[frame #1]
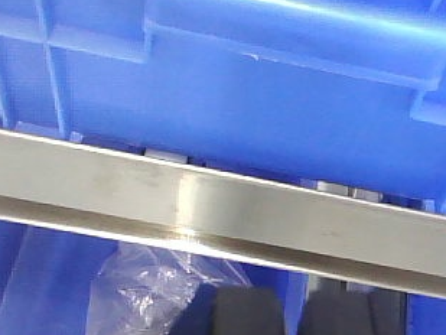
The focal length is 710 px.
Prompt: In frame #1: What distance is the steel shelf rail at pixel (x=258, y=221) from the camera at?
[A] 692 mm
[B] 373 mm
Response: [B]

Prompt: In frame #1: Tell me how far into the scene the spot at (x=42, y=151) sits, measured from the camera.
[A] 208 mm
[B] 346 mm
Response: [B]

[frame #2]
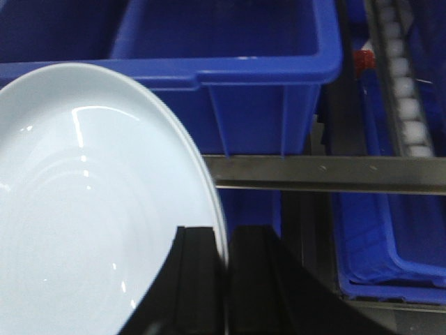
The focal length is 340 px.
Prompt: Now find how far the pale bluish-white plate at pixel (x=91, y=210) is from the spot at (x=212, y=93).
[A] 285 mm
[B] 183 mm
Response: [B]

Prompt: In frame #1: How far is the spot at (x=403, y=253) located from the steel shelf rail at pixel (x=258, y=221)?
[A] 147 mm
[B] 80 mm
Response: [B]

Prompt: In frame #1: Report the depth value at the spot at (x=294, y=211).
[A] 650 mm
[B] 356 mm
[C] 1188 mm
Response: [B]

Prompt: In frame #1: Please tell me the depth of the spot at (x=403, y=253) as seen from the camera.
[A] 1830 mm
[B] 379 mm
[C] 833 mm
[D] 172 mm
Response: [B]

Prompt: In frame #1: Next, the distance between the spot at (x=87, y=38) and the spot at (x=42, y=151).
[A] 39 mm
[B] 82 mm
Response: [B]

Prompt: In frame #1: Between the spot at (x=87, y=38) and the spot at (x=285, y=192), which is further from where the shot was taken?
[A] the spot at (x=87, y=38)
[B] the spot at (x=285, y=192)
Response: [B]

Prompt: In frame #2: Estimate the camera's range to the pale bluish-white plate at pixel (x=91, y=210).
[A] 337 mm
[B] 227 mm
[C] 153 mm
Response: [C]

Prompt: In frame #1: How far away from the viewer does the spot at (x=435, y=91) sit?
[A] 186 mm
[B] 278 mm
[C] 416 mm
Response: [B]

